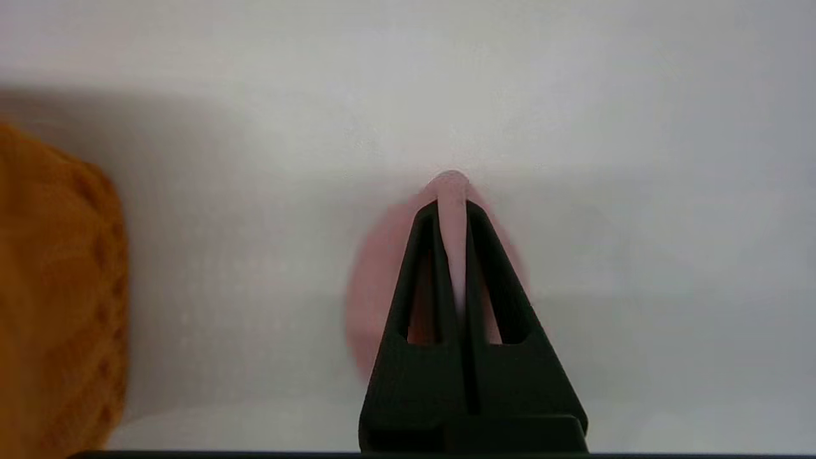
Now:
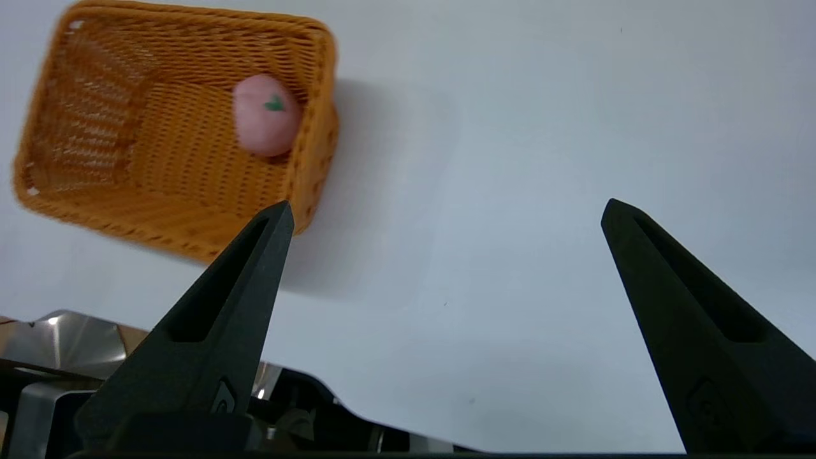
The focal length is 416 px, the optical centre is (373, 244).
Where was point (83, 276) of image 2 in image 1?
out of view
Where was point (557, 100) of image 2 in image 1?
[639, 57]
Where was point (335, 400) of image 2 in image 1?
out of view
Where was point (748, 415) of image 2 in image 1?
on the gripper
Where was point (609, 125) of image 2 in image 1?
[704, 97]
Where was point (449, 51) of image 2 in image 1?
out of view
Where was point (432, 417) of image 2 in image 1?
out of view
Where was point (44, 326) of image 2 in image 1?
out of view
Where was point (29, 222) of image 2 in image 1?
out of view
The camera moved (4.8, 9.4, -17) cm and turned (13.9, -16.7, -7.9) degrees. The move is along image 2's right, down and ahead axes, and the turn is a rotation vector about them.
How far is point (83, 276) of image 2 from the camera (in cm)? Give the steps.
In image 1: out of view, so can't triangulate
Depth ≈ 37.8 cm
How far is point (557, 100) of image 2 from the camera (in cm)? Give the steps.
In image 1: (639, 57)
Lens distortion: too large to triangulate
Depth ≈ 34.1 cm
